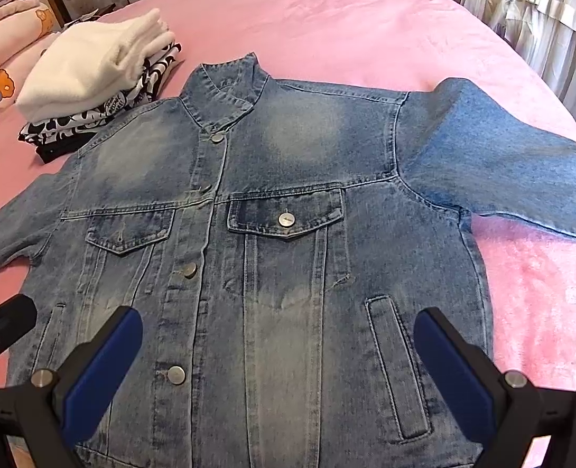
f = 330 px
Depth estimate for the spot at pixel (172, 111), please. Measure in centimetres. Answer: 46.3
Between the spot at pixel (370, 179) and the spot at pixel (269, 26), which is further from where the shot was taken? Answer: spot at pixel (269, 26)
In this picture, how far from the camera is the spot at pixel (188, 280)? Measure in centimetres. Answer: 31.1
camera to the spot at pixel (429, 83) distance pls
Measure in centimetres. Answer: 41.6
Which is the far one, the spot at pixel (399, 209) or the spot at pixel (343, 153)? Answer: spot at pixel (343, 153)
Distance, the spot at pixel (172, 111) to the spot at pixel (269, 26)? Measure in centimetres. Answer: 35.3
